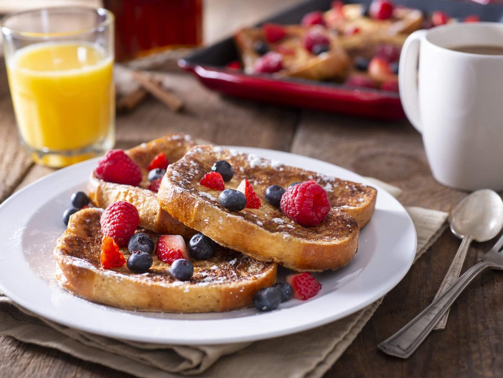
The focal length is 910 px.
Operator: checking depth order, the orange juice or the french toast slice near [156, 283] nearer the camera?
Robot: The french toast slice.
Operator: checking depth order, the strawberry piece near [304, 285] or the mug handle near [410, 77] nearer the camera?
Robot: The strawberry piece.
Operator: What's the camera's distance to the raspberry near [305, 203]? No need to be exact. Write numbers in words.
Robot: Forty-nine centimetres.
